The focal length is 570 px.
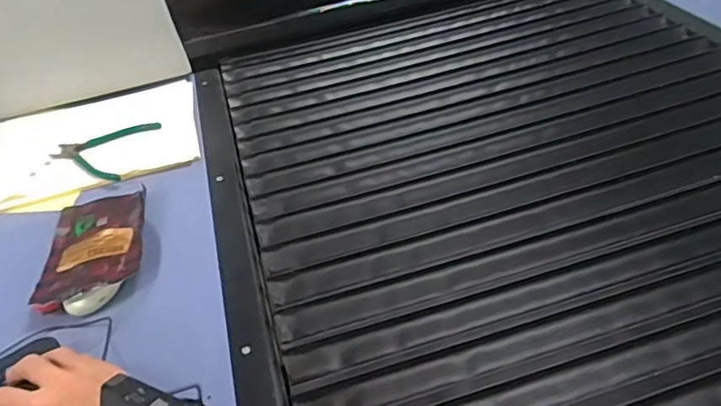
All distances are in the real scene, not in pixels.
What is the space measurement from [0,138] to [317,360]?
2.092 feet

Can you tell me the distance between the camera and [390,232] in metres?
0.643

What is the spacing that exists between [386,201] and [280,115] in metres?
0.267

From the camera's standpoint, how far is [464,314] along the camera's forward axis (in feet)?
1.760

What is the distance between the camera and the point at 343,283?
585 mm

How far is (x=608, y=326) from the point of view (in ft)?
1.688

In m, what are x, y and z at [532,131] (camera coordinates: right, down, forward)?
(0.226, -0.093, 0.744)

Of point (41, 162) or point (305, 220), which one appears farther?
point (41, 162)

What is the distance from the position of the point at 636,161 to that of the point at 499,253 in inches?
9.88

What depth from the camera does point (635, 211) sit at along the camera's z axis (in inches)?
24.84

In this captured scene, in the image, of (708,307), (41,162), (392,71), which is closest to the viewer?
(708,307)

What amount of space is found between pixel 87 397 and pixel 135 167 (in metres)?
0.392

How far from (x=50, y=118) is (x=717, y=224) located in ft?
2.983

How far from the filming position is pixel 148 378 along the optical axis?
1.663ft

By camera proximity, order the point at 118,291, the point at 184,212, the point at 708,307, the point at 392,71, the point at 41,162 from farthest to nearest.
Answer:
the point at 392,71 > the point at 41,162 > the point at 184,212 > the point at 118,291 > the point at 708,307

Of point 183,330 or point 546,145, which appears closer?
point 183,330

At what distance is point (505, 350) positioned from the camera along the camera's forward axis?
1.648 ft

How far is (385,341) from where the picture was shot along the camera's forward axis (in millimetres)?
527

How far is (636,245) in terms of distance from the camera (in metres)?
0.591

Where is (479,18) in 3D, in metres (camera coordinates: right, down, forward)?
(0.216, -0.336, 1.031)

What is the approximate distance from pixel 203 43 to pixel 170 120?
19.6cm

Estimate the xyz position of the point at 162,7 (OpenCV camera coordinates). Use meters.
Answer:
(-0.305, -0.303, 0.879)

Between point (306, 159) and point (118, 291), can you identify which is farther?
point (306, 159)
